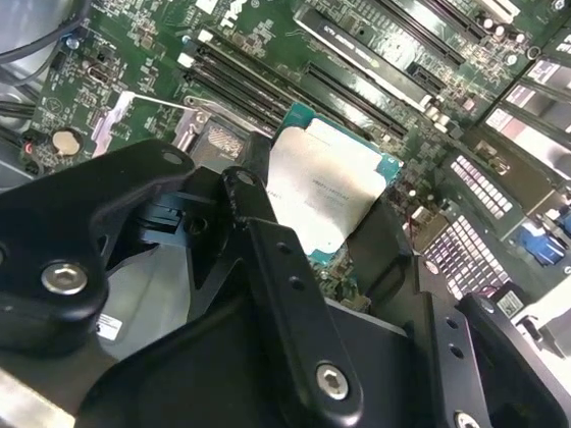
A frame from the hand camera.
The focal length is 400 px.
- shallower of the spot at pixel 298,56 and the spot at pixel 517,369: the spot at pixel 517,369
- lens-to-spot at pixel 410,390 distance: 3 inches
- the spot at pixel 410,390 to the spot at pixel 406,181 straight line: 11 inches
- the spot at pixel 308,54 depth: 11 inches
